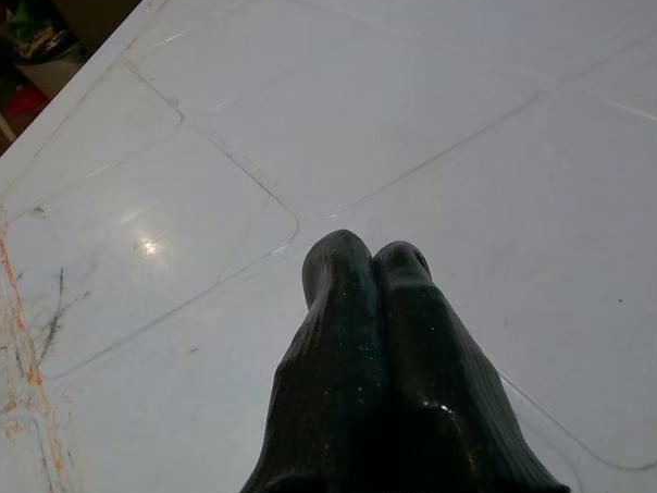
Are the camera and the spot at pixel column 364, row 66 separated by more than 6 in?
Yes
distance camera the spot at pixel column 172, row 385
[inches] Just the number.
5.1
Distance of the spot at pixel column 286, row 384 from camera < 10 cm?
Yes
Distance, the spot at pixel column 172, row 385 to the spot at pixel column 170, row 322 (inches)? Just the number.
0.9
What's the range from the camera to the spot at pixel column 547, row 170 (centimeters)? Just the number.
14.8
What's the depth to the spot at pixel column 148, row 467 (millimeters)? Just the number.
117
